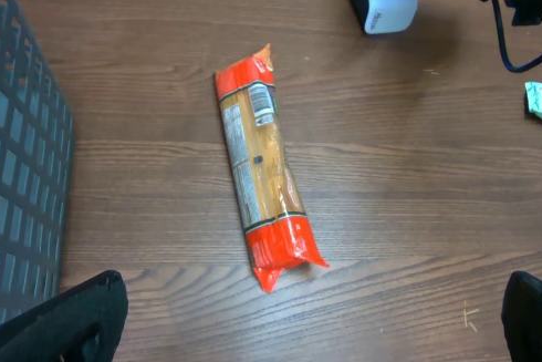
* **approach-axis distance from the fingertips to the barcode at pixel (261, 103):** 36.7 centimetres
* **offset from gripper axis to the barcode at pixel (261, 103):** 5.9 centimetres left; 5.9 centimetres down
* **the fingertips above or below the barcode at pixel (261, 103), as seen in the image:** below
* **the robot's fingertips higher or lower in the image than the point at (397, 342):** higher
